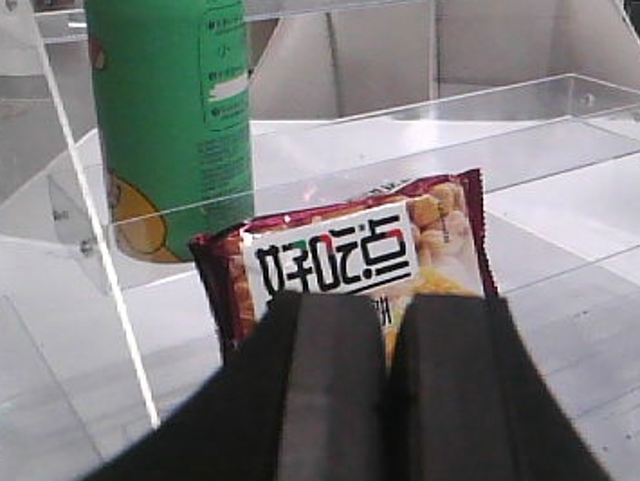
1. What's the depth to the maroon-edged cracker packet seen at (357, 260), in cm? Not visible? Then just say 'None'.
about 37.6 cm
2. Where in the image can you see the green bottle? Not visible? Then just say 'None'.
(166, 54)
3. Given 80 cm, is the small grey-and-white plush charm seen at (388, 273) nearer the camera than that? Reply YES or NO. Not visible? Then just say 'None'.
None
